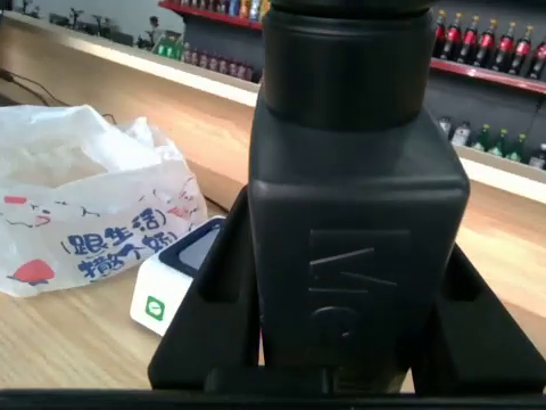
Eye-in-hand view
Q1. What distance separates the bottle seen at (487, 48) from the point at (379, 40)? Report lengths in inches.
A1. It's about 78.6in.

Q2. Tell me which of the bottle seen at (487, 48) and the point at (317, 136) is more distant from the lens.
A2. That would be the bottle seen at (487, 48).

Q3. The point at (65, 206) and the point at (477, 35): distance? Report lengths in inches.
A3. They're about 75.7in apart.

Q4. Given the point at (329, 221) and the point at (477, 35), return the one farther from the camera.
A4. The point at (477, 35) is the more distant one.

Q5. I'd like the distance from the camera to the point at (437, 145). Report lengths in inches.
A5. About 2.5in from the camera.

Q6. What's the spatial distance between the point at (122, 379) and the point at (317, 136)? Report lengths in inches.
A6. Estimated: 11.9in.

